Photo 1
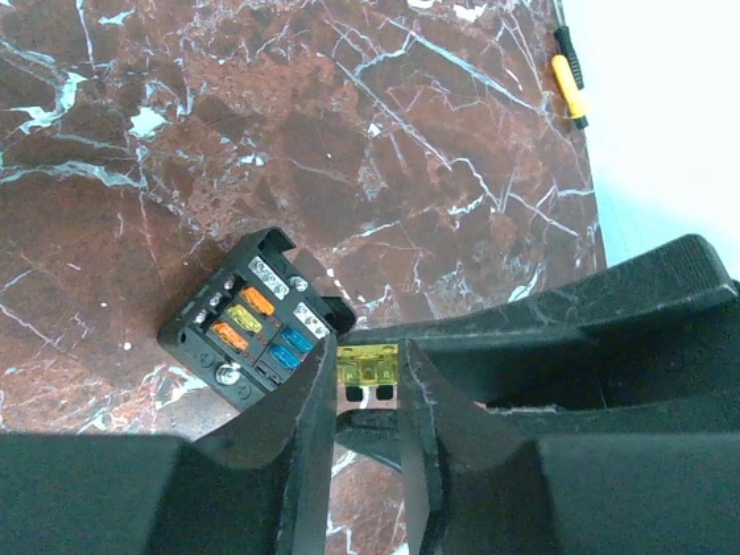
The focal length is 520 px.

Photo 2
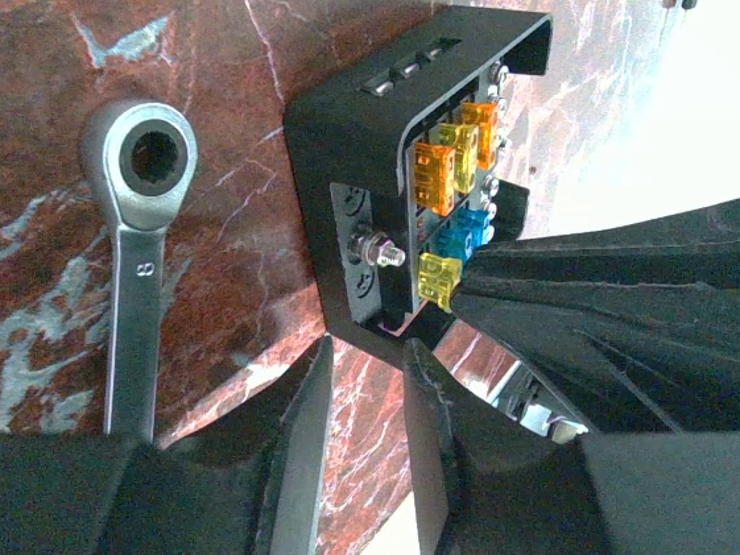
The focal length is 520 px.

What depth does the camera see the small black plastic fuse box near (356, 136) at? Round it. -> ~11 centimetres
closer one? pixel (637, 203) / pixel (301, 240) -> Pixel (301, 240)
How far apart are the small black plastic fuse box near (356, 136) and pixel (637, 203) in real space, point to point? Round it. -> ~68 centimetres
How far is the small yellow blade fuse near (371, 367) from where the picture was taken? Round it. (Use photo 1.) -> ~15 centimetres
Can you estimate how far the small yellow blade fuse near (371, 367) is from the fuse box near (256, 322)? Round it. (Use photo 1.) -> ~15 centimetres
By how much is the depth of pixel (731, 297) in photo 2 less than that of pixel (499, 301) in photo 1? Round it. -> 38 centimetres
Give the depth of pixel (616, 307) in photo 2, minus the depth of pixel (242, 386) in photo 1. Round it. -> -17 centimetres
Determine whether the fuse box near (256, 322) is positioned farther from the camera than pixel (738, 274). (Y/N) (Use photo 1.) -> N
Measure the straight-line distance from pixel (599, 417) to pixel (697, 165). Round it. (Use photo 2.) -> ~61 centimetres
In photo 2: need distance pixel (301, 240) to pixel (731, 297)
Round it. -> ~10 centimetres
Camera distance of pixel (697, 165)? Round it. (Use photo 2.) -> ~62 centimetres
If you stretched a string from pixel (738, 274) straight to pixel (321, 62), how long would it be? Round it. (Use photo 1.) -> ~51 centimetres
